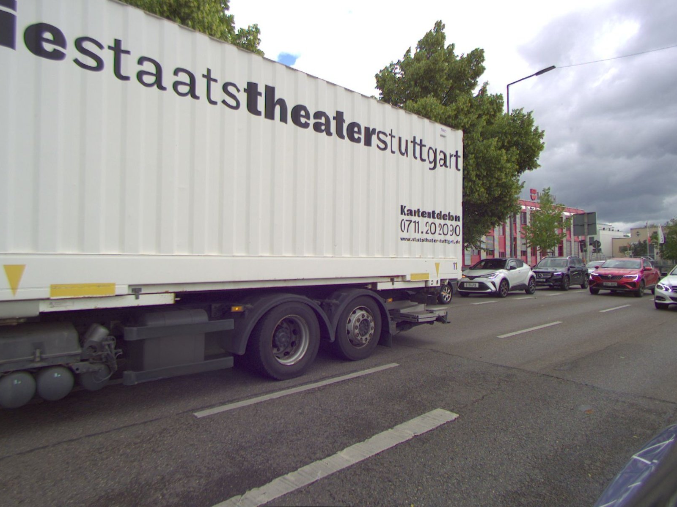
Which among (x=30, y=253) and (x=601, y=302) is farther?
(x=601, y=302)

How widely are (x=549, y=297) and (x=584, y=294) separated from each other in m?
2.71

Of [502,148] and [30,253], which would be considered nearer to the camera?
[30,253]

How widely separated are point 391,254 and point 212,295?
8.87ft

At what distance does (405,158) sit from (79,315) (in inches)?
191

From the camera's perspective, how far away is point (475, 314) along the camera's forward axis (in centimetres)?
1067

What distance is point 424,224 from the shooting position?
6.99 m

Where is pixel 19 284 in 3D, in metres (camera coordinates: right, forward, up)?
(-2.51, 3.14, -0.23)

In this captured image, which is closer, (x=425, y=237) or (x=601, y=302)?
(x=425, y=237)

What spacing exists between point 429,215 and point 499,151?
11.7m

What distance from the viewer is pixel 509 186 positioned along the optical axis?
59.4 ft

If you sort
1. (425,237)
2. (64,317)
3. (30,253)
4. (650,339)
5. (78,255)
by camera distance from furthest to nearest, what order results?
1. (650,339)
2. (425,237)
3. (64,317)
4. (78,255)
5. (30,253)

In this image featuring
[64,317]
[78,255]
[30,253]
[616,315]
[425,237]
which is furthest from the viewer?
[616,315]

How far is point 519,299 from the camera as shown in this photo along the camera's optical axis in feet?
47.4

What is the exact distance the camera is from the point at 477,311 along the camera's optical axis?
442 inches

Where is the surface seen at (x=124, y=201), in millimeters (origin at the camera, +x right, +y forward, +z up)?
(-1960, 3713, 455)

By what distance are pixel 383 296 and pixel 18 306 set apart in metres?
5.53

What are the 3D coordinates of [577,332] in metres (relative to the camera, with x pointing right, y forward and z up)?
(4.60, 8.48, -1.46)

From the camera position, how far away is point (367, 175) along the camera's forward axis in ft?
19.8

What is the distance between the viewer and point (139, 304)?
388cm

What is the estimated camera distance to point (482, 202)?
18566 millimetres

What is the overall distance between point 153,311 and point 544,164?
64.4ft

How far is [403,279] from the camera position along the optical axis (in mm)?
6691
